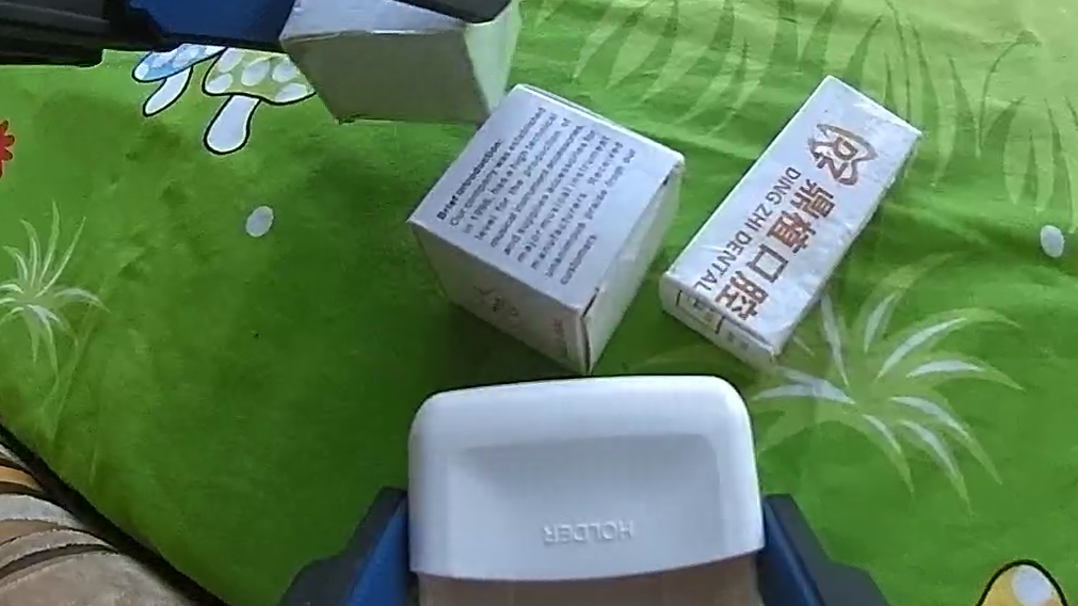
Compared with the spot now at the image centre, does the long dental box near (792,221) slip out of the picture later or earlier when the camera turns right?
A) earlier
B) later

B

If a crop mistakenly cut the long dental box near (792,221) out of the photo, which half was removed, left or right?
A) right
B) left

A

